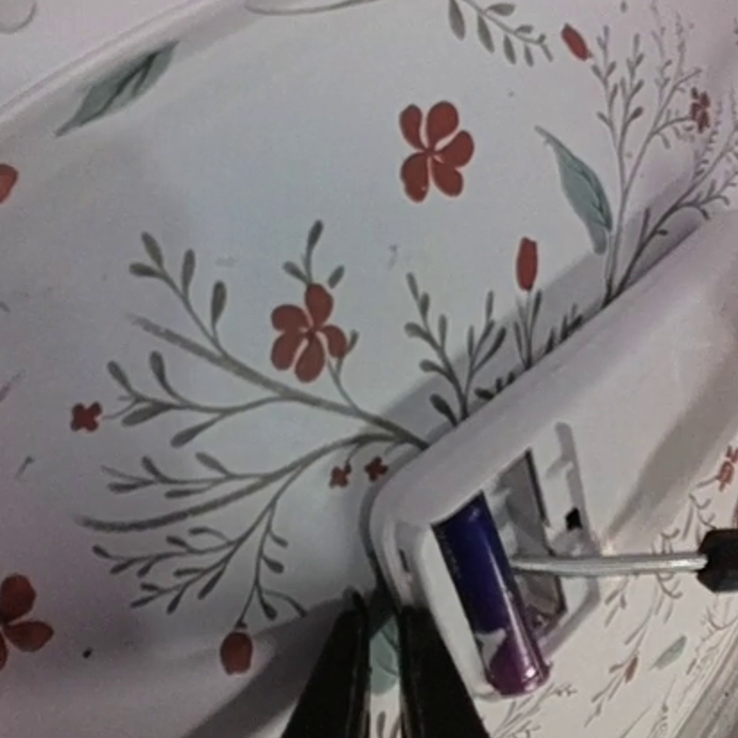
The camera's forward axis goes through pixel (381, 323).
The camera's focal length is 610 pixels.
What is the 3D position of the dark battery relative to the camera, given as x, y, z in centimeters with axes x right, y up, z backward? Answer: [2.3, -6.0, -9.3]
